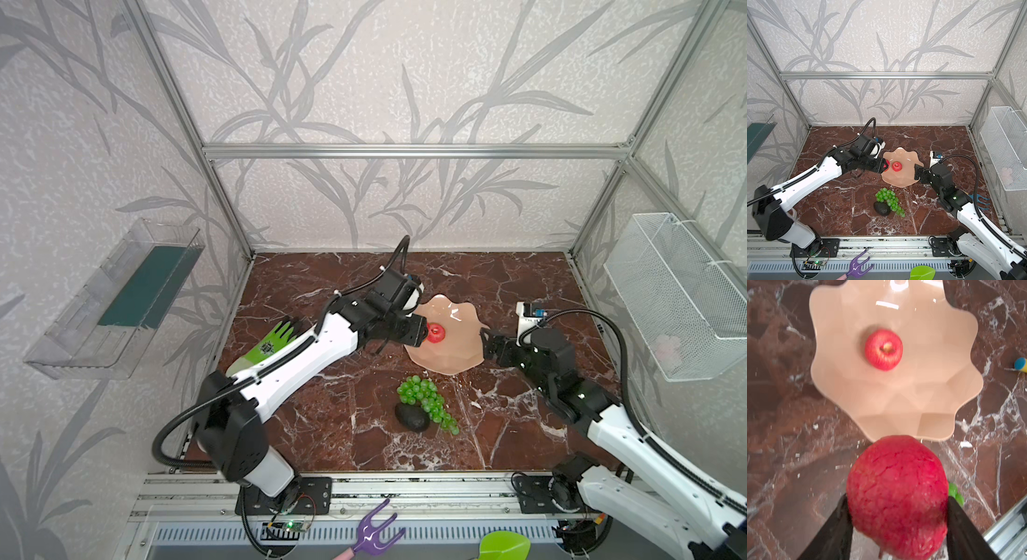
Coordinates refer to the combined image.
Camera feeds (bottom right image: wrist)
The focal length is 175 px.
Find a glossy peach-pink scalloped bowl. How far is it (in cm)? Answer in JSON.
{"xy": [894, 403], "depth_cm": 27.5}
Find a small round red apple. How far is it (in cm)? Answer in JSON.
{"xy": [895, 480], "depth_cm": 7.7}
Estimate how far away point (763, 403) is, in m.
0.234
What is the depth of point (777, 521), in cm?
22.6
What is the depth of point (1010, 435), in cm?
36.7
